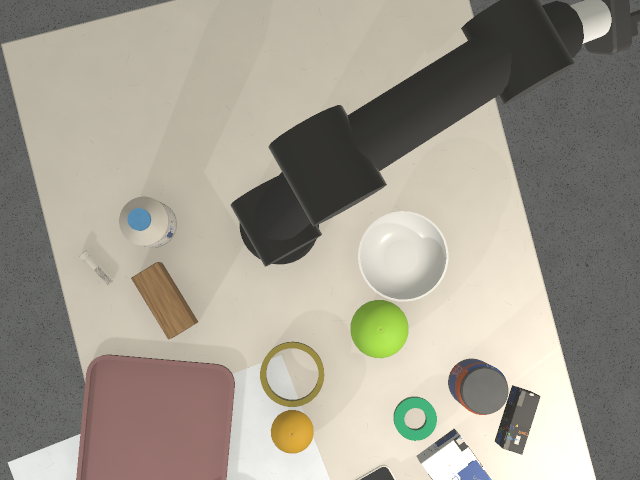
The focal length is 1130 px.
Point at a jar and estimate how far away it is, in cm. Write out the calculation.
Position in the image: (478, 386)
Edges: (467, 408), (489, 364)
Size in the image = sqrt((489 - 467)^2 + (408 - 364)^2) = 49 px
True size ≈ 6.7 cm
Distance from the camera = focal length * true size / size in the image = 1130 * 6.7 / 49 = 154.5 cm
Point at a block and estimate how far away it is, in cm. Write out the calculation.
Position in the image: (164, 300)
Edges: (146, 269), (183, 330)
Size in the image = sqrt((183 - 146)^2 + (330 - 269)^2) = 71 px
True size ≈ 10.0 cm
Distance from the camera = focal length * true size / size in the image = 1130 * 10.0 / 71 = 159.2 cm
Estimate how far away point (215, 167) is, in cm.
166.2
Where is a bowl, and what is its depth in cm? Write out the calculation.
Position in the image: (403, 256)
Edges: (371, 224), (434, 287)
Size in the image = sqrt((434 - 371)^2 + (287 - 224)^2) = 89 px
True size ≈ 12.8 cm
Distance from the camera = focal length * true size / size in the image = 1130 * 12.8 / 89 = 162.5 cm
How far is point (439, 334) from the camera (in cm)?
165.3
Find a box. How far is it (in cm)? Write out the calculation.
Position in the image: (517, 419)
Edges: (507, 449), (526, 390)
Size in the image = sqrt((526 - 507)^2 + (449 - 390)^2) = 62 px
True size ≈ 8.6 cm
Distance from the camera = focal length * true size / size in the image = 1130 * 8.6 / 62 = 156.7 cm
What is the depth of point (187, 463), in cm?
164.3
